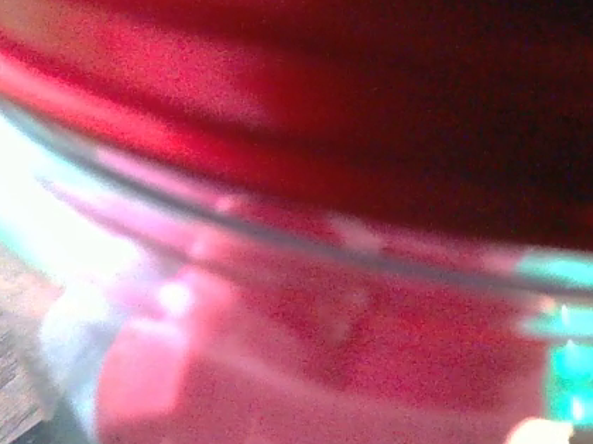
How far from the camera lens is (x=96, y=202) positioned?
17.6 centimetres

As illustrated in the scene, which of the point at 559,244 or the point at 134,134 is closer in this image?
the point at 559,244

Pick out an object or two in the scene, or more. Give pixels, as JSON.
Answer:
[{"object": "jar", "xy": [298, 392]}]

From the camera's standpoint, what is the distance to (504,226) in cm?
17.9

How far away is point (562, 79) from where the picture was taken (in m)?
0.19

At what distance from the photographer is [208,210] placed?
0.18m

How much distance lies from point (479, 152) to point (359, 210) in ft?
0.17

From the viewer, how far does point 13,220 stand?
17.2cm

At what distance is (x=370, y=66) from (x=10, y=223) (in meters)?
0.13

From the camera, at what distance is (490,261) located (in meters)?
0.17

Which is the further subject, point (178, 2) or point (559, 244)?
point (178, 2)

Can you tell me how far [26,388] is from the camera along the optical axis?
0.14 metres

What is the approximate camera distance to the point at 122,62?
20.2cm

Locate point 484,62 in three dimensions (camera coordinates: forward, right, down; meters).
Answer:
(0.193, 0.068, -0.057)

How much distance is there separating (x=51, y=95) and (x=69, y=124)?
0.02m

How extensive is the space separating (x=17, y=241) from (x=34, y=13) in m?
0.10

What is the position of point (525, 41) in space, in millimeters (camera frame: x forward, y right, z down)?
(191, 82, -65)
